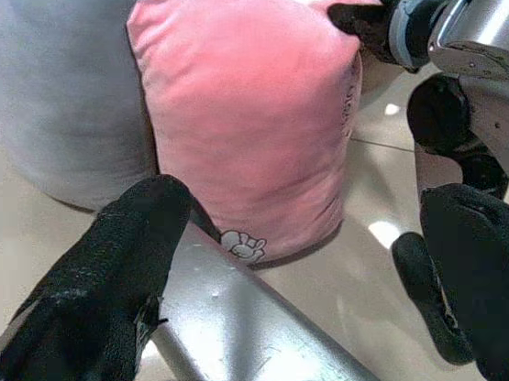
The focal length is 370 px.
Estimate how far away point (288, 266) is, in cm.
60.6
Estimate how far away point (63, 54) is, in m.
0.335
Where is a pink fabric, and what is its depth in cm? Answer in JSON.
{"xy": [251, 75], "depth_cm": 36.3}
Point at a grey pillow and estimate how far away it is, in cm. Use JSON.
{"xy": [58, 82], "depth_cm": 35.9}
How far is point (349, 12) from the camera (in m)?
0.375
